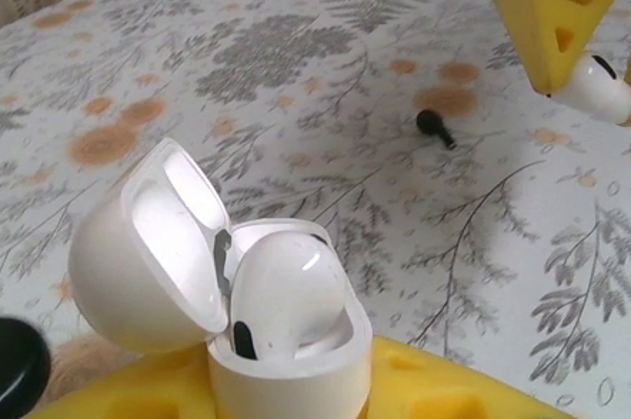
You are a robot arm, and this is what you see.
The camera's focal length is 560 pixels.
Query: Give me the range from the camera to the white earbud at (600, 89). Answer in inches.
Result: 5.7 inches
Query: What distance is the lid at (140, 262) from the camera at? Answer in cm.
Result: 6.2 centimeters
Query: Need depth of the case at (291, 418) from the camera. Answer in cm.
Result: 6.4 centimeters
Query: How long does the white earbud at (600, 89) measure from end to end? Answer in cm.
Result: 2.0 centimeters
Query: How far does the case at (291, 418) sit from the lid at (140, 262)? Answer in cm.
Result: 2.5 centimeters
